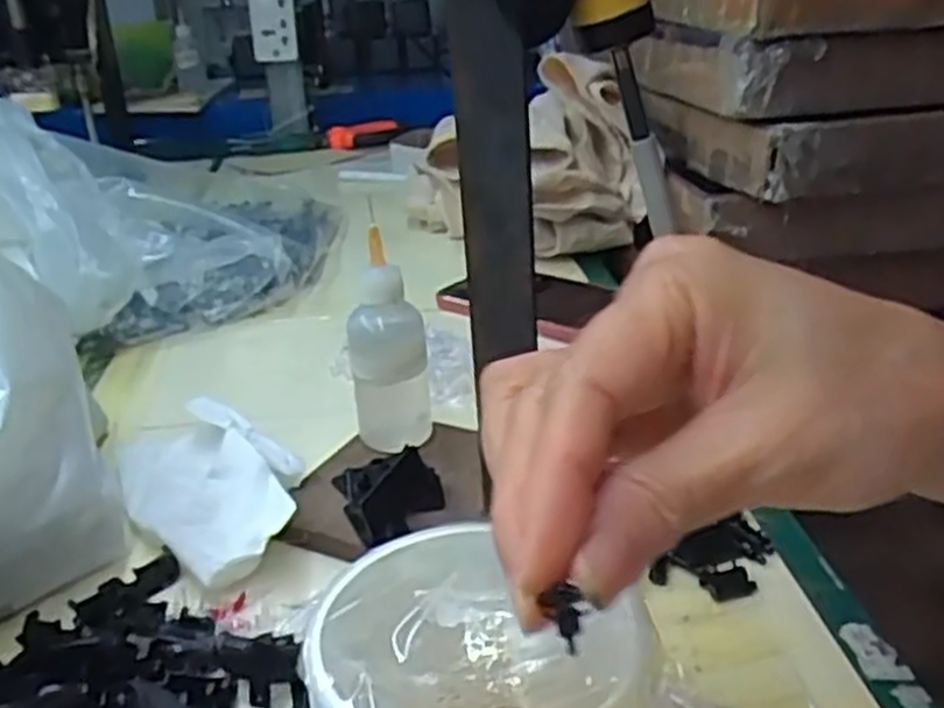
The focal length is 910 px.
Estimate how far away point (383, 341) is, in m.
0.398
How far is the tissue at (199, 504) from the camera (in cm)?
40.0
